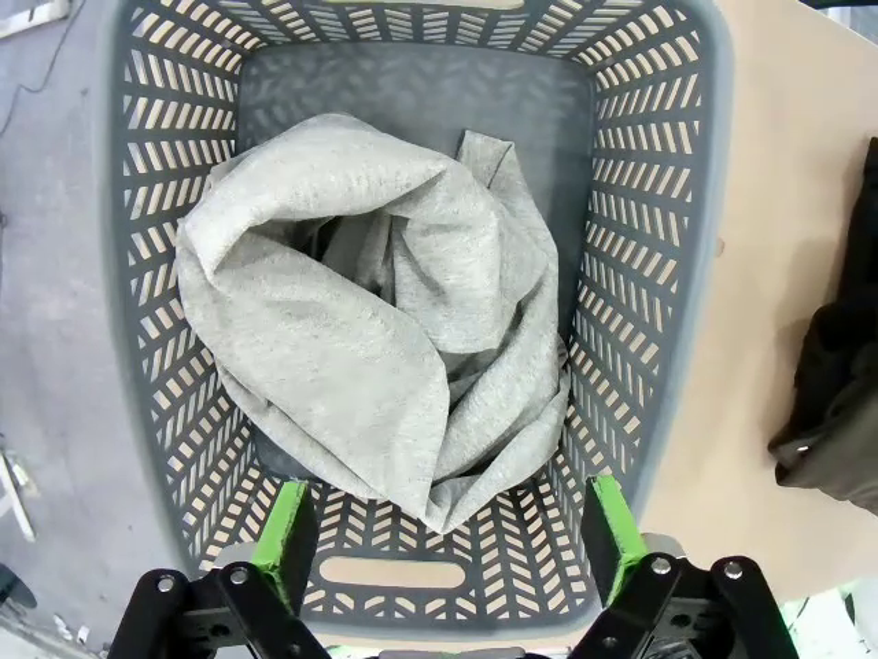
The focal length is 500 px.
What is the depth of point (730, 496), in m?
0.362
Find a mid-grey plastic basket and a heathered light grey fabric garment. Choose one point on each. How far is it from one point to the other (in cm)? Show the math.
Mid-grey plastic basket: pixel (608, 89), depth ≈ 22.9 cm
Heathered light grey fabric garment: pixel (394, 360), depth ≈ 22.4 cm
Offset in the image plane ≈ 17.8 cm
Depth offset = 22.9 − 22.4 = 0.5 cm
Distance = √(offset in the image plane² + depth offset²) = √(17.8² + 0.5²) = 17.8 cm
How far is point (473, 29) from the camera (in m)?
0.205
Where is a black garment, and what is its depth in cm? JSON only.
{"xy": [825, 452], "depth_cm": 26.7}
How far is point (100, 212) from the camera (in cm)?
14.7
